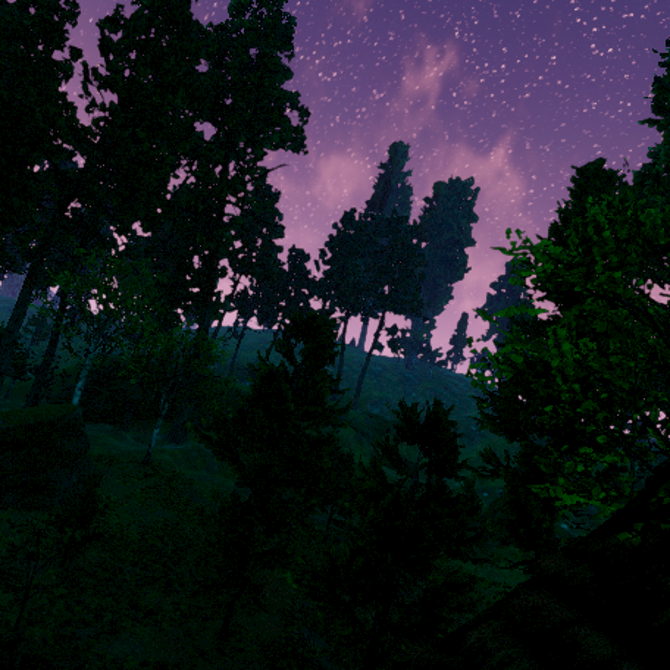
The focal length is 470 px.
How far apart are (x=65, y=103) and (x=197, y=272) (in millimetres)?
20002

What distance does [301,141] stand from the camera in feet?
181

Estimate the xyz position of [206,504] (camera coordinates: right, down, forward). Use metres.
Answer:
(-8.36, 10.98, 30.11)

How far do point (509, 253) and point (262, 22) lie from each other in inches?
2400

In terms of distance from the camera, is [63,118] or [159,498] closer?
[159,498]

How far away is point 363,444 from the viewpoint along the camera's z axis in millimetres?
65138

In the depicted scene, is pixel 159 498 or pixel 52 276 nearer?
pixel 159 498

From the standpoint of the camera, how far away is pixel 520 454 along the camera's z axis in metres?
18.7

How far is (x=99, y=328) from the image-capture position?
41.6m

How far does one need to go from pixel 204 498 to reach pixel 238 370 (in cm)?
4839

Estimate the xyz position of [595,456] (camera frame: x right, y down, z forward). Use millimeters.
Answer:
(7028, 3303, 12948)

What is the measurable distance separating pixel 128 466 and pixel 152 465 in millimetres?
2543

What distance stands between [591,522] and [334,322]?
125 ft

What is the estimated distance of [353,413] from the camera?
7072cm

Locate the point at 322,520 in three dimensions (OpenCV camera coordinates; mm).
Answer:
(-1145, 15591, 39337)

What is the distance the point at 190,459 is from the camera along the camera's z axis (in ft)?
137

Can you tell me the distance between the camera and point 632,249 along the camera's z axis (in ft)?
31.0

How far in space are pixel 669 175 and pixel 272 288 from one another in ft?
171

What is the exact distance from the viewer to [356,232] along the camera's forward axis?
74.2 meters

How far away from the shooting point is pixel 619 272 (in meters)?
7.11
